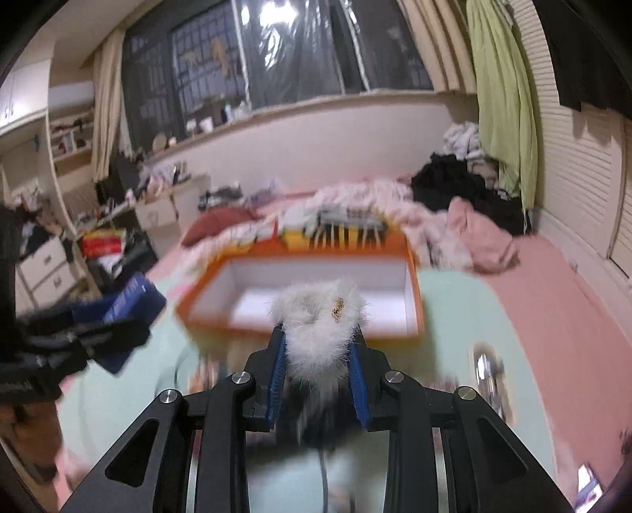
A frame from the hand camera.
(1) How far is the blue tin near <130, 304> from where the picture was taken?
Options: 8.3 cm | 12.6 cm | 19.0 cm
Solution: 12.6 cm
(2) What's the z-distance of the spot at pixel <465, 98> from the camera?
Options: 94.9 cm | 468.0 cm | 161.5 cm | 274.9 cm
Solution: 94.9 cm
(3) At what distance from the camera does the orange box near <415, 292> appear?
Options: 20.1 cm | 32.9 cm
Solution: 20.1 cm
